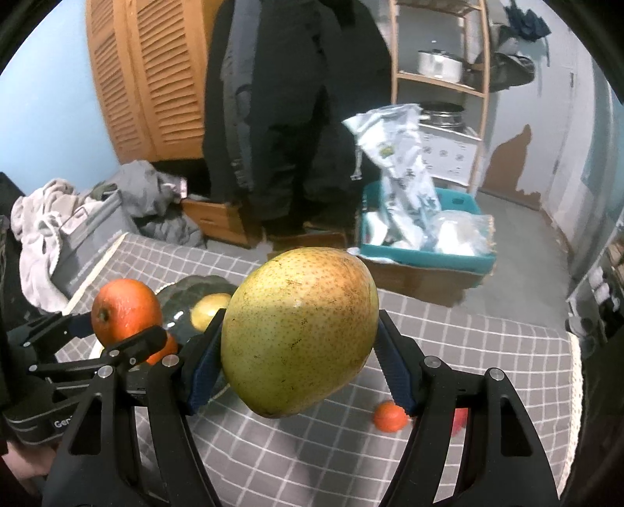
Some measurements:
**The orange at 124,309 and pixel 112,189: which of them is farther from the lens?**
Farther: pixel 112,189

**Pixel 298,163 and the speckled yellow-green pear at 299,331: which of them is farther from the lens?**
Farther: pixel 298,163

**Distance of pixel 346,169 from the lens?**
It's about 57.4 centimetres away.

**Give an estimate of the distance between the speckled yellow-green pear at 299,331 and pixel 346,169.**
56.5 centimetres

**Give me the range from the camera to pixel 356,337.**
That's 7.9 centimetres.

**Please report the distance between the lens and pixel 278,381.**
Approximately 6.9 centimetres.

